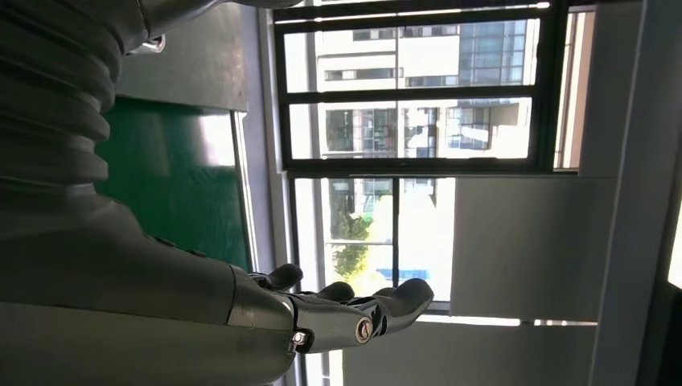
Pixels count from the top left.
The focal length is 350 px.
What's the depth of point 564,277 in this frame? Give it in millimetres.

1764

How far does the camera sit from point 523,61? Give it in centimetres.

170.3

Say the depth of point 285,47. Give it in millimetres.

1907

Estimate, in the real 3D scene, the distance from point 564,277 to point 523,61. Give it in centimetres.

111.6

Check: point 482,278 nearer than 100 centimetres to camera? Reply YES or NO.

NO

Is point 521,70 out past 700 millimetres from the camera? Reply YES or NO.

YES

